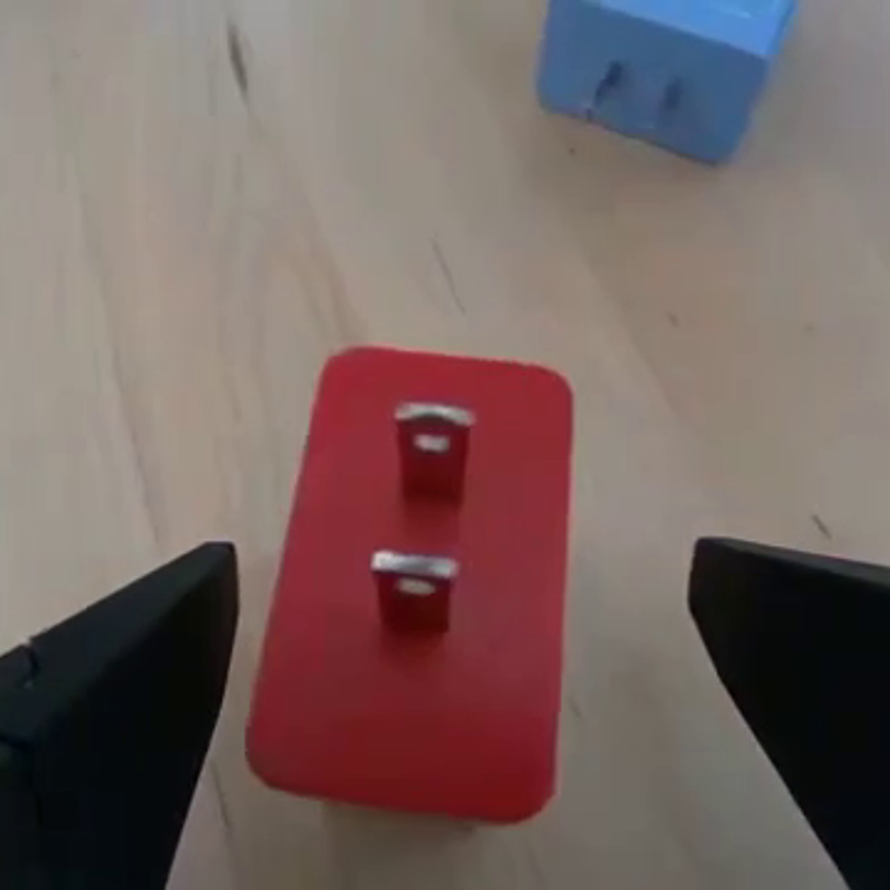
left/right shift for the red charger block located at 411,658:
1.0 centimeters left.
